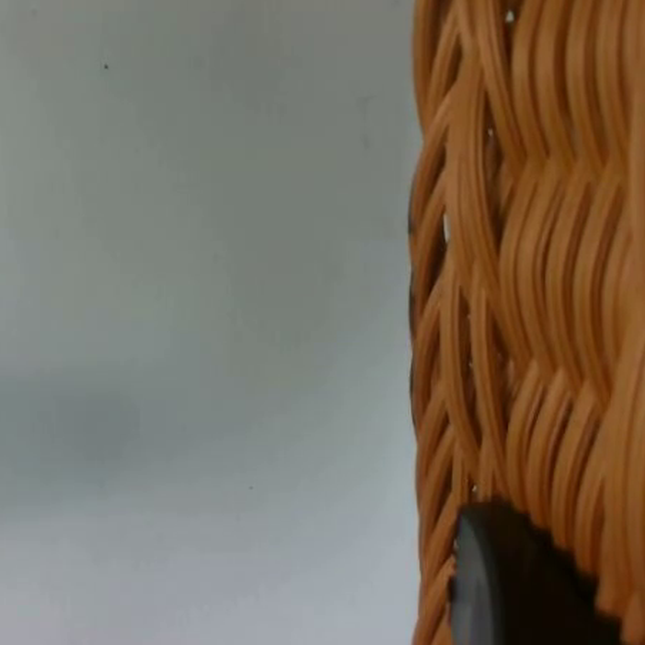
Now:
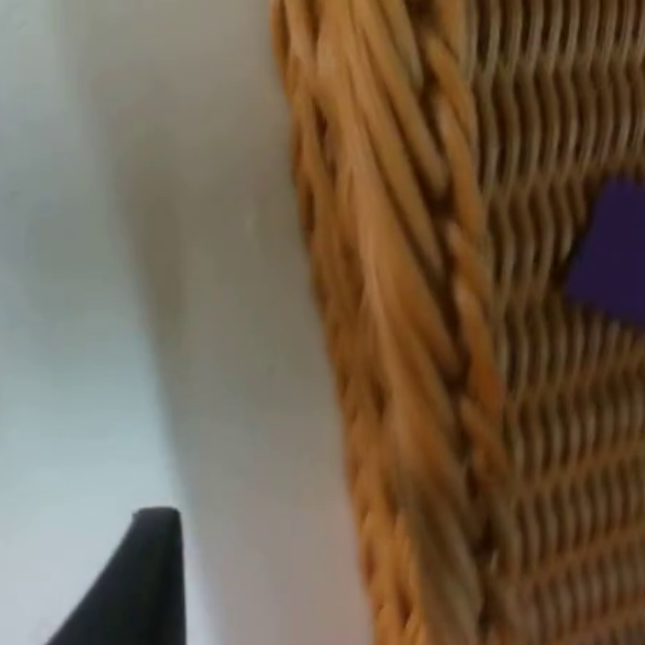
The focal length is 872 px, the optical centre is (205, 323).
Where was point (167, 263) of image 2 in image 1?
out of view
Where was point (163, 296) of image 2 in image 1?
out of view
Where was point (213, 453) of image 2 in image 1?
out of view
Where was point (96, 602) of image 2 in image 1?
on the gripper
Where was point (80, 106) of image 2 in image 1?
out of view
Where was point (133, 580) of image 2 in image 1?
on the gripper
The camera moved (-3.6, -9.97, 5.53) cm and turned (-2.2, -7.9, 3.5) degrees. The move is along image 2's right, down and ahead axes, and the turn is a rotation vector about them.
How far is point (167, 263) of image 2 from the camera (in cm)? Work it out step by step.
Same point in image 1: out of view, so can't triangulate
Depth ≈ 16.9 cm
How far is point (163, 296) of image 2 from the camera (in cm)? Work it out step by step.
Same point in image 1: out of view, so can't triangulate
Depth ≈ 16.9 cm
